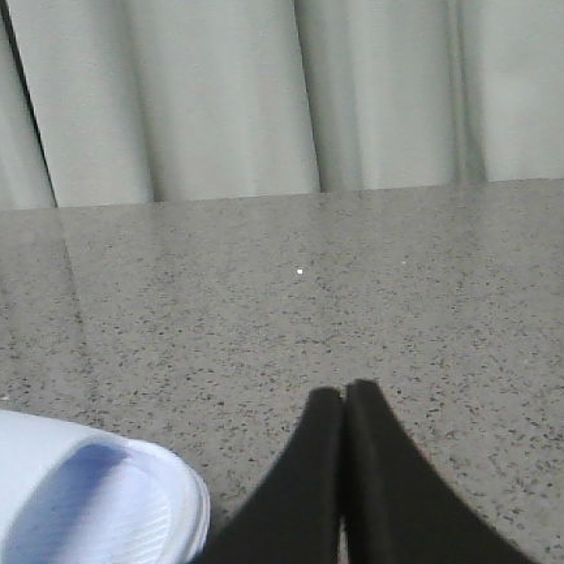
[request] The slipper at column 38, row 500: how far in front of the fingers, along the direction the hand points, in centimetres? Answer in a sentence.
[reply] The slipper at column 38, row 500 lies ahead of the gripper tips, along the gripper axis, by 5.9 centimetres.
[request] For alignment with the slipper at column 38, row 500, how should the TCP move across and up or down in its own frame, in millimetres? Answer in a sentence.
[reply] To center the slipper at column 38, row 500 on the tool axis, the gripper moves 93 millimetres to the left and 66 millimetres down.
